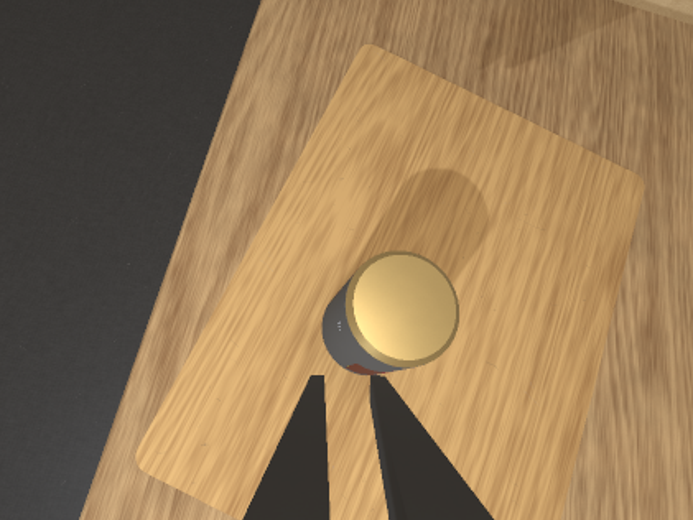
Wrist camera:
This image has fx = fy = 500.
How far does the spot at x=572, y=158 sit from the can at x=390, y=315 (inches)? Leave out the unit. 12.1
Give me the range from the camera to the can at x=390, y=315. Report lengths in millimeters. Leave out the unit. 308
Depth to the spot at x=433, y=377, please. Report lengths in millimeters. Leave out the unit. 416
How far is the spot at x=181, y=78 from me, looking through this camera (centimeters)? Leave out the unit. 119.4
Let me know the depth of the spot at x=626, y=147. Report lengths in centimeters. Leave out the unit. 52.2
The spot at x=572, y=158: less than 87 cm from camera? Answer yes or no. Yes.
